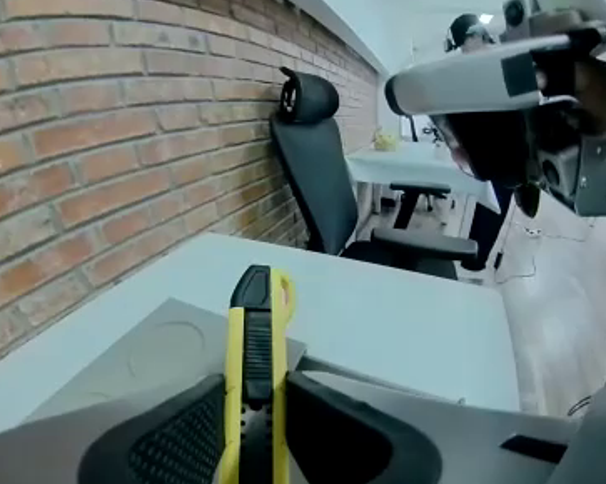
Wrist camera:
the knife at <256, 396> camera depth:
4 in
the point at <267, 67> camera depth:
28 in
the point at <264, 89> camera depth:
28 in
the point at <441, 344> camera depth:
11 in
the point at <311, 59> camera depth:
38 in
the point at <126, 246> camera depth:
15 in
